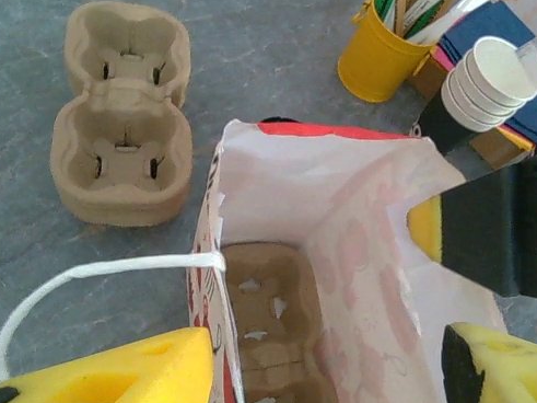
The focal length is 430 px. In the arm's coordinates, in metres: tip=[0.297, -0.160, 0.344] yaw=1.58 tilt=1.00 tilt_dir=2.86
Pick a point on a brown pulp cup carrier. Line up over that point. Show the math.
Brown pulp cup carrier: pixel (121, 152)
Spot straight below the gripper: (174, 397)
Error right in the picture ≈ -0.081 m
Error up in the picture ≈ 0.201 m
Picture right, in the arm's axes = (cos(yaw), sin(yaw)) = (cos(1.58), sin(1.58)) = (-0.009, 1.000)
Picture up, in the arm's axes = (-sin(yaw), cos(yaw)) = (-1.000, -0.009)
Move = error right × picture right + error up × picture up = -0.081 × (-0.009, 1.000) + 0.201 × (-1.000, -0.009) = (-0.200, -0.083) m
Target = tip + move = (0.297, -0.160) + (-0.200, -0.083) = (0.097, -0.243) m
Distance to move = √((-0.200)² + (-0.083)²) = 0.217 m
Lined up to begin with (within 0.02 m)? 0.217 ≥ 0.02, so no
